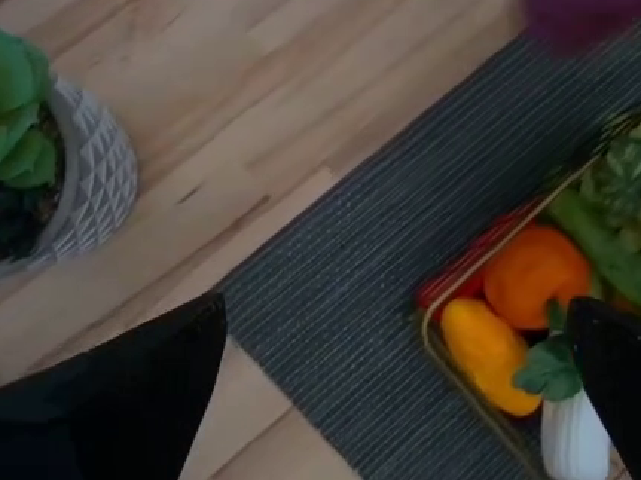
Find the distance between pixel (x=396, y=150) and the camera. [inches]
Somewhere near 16 in.
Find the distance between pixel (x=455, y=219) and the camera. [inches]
Somewhere near 16 in.
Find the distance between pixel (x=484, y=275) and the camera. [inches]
Somewhere near 14 in.
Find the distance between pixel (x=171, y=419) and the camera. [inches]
Somewhere near 3 in.
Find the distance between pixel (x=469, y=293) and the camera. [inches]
Somewhere near 14 in.
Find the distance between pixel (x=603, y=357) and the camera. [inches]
Somewhere near 4 in.
